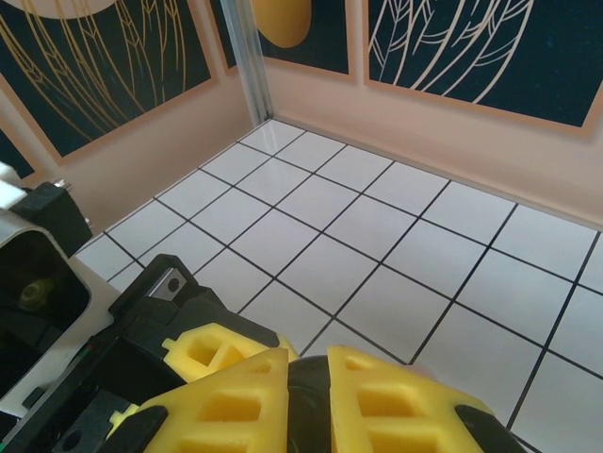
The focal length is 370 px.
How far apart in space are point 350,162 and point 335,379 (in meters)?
0.600

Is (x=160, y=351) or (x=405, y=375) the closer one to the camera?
(x=405, y=375)

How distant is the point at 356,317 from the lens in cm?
43.9

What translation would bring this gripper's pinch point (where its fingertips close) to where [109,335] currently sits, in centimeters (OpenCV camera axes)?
(-7.3, 0.4, 4.3)

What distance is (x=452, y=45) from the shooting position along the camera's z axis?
0.490 m

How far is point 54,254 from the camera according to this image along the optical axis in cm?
10.1

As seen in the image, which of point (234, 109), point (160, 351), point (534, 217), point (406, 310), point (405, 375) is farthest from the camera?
point (234, 109)

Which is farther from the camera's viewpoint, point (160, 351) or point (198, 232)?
point (198, 232)

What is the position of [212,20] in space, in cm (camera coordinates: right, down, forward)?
(-16.3, -38.6, 67.9)

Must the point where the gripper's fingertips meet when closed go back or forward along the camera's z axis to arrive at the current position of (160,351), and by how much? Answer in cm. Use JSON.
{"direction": "forward", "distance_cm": 3.3}

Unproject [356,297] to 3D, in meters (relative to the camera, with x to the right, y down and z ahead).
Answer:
(0.068, 0.083, 0.458)

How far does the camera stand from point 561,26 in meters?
0.401

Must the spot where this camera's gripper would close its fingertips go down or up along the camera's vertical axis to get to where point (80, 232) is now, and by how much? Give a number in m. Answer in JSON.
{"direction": "up", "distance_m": 0.034}

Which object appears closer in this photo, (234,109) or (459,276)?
(459,276)

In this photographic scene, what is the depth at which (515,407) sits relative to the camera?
34.8 cm

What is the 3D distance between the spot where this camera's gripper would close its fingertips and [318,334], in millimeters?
349

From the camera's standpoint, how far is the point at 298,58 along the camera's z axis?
691mm

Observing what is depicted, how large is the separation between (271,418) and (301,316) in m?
0.396

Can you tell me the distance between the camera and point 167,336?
13.0cm

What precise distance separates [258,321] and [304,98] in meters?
0.477

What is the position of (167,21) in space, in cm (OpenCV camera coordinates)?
(-22.6, -35.2, 62.2)

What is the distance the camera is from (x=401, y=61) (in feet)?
1.815

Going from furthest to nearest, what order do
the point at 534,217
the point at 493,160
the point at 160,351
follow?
the point at 493,160
the point at 534,217
the point at 160,351

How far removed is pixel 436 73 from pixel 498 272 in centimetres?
28.9

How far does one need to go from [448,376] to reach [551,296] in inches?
6.29

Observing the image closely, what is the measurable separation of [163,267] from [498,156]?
1.729 ft

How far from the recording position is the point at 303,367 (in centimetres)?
10.1
